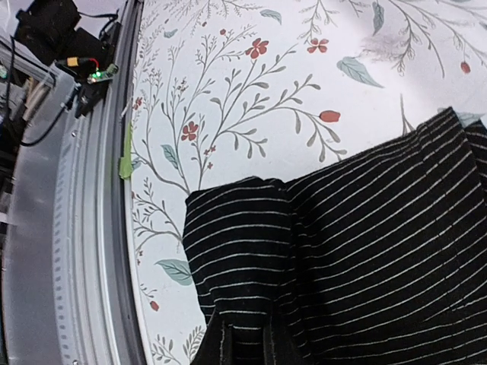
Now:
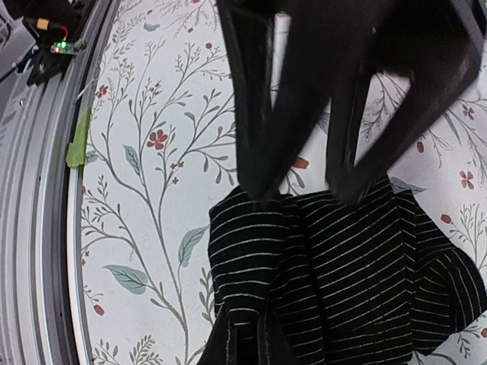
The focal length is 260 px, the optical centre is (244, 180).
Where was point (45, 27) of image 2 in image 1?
[75, 64]
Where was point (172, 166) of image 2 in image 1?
[205, 152]
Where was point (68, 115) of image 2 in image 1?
[115, 134]
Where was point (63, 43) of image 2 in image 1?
[97, 73]
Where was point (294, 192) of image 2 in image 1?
[329, 149]
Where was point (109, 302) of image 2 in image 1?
[163, 296]
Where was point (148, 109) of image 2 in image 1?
[178, 106]
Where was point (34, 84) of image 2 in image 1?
[82, 115]
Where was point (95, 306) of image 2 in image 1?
[151, 303]
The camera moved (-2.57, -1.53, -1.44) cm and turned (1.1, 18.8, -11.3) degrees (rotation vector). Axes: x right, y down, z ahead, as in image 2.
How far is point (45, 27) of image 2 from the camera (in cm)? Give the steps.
Same point in image 1: (75, 64)
Lens distortion: too large to triangulate
Depth by eye ≈ 19.8 cm
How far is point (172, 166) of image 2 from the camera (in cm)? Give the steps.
Same point in image 1: (205, 152)
Lens distortion: small
Corrected for the turn = (205, 152) rotated by (-1.1, -18.8, 11.3) degrees = (117, 137)
Disparity in x = 117 - 172 = -55 px
Pixels from centre = 117 - 244 = -127 px
Depth = (focal length · move right - pixels from centre · move ahead) / disparity = (260 · (-2.57) - (-127) · (-1.44)) / (-55) = (-668.2 - 182.88) / (-55) = -851.08 / (-55) = 15.5 cm
